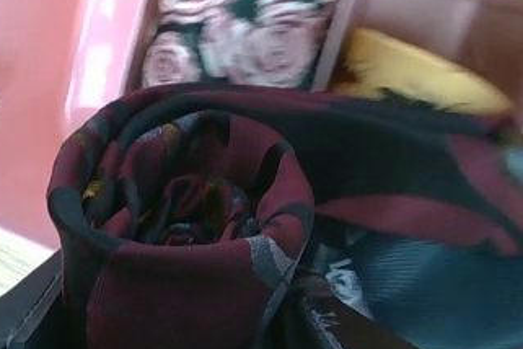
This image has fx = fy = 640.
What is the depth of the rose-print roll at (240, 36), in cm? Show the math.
Physical size: about 4.5 cm
Endpoints: (161, 17), (316, 55)
Size in pixels = sqrt((316 - 161)^2 + (55 - 17)^2) = 160 px
Distance = focal length * physical size / size in pixels = 640 * 4.5 / 160 = 18.0 cm
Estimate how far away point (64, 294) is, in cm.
10.7
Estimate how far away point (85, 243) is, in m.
0.096
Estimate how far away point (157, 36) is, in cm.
18.3
